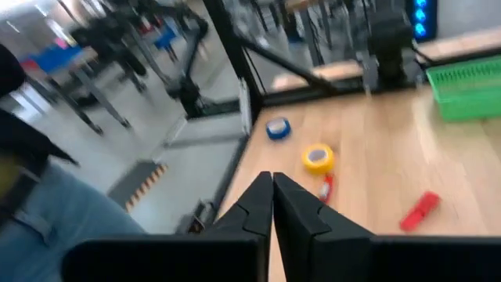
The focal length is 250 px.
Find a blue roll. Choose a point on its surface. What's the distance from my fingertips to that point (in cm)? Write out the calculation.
Where the fingertips would meet: at (274, 184), depth ≈ 10.9 cm
Blue roll: at (276, 128), depth ≈ 62.7 cm
Forward = object depth - fingertip depth = 62.7 - 10.9 = 51.8 cm
Right of the fingertips ≈ 5.6 cm
Down from the fingertips ≈ -4.9 cm
Straight-line distance = sqrt(forward^2 + right^2 + down^2) = sqrt(51.8^2 + 5.6^2 + (-4.9)^2) = 52.3 cm
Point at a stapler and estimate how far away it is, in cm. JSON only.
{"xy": [419, 209], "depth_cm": 36.6}
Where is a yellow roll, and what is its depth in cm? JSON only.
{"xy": [318, 157], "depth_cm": 52.3}
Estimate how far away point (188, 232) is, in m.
0.45
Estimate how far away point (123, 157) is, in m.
2.80
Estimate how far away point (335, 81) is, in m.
0.69
